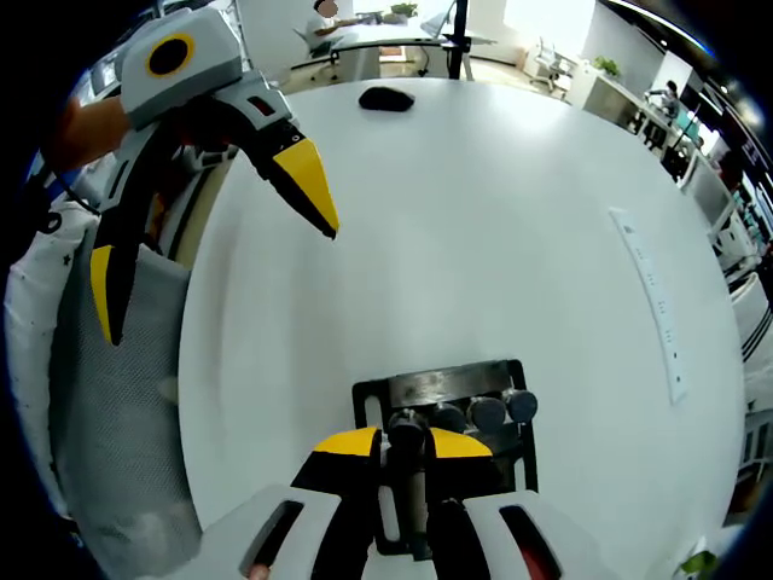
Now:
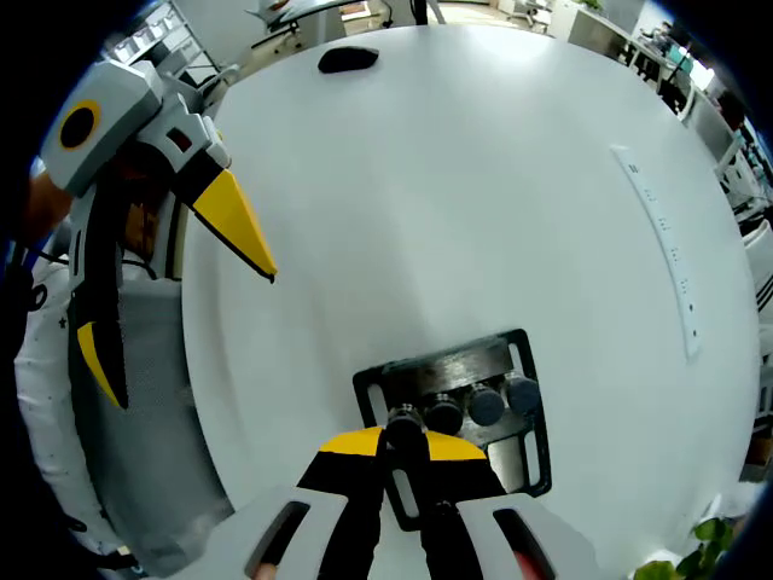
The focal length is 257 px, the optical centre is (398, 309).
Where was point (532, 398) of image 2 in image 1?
[530, 409]
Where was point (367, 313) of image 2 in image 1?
[375, 328]
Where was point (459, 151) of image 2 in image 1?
[475, 198]
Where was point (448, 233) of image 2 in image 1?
[458, 267]
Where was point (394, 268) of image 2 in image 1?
[405, 291]
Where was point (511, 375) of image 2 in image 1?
[509, 391]
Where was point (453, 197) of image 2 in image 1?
[465, 236]
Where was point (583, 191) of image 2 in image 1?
[581, 244]
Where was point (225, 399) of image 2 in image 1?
[211, 390]
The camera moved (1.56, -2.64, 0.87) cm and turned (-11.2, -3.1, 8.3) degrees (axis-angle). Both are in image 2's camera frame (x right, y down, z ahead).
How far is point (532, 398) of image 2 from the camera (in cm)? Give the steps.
In image 1: (530, 409)
Lens distortion: too large to triangulate
Estimated depth ~ 11.6 cm
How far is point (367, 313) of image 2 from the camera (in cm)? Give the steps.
In image 1: (375, 328)
Lens distortion: small
With the camera's turn undone = (375, 328) rotated by (11.2, 3.1, -8.3) degrees = (388, 280)
Shift in y = 280 - 313 = -33 px
Pixels from centre = 280 - 309 = -29 px
Depth = (focal length * move down - pixels from centre * move ahead) / shift = (257 * (-2.64) - (-29) * 0.87) / (-33) = (-678.48 - (-25.23)) / (-33) = -653.25 / (-33) = 19.8 cm
